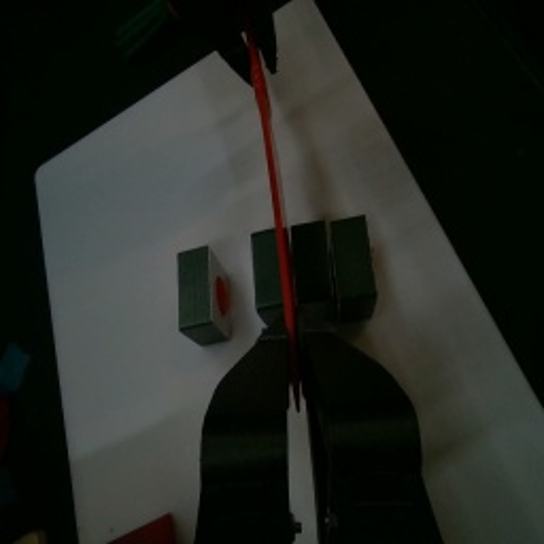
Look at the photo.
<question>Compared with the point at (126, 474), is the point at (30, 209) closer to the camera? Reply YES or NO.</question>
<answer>NO</answer>
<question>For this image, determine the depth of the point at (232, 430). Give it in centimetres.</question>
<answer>approx. 7.3 cm</answer>
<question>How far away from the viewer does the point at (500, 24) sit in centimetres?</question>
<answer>approx. 22.9 cm</answer>
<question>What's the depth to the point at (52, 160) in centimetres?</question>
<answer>approx. 28.6 cm</answer>
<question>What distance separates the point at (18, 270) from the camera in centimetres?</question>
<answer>approx. 25.9 cm</answer>
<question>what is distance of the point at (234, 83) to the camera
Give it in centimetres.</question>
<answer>approx. 26.6 cm</answer>
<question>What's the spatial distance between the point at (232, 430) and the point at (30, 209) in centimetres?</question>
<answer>approx. 29.1 cm</answer>
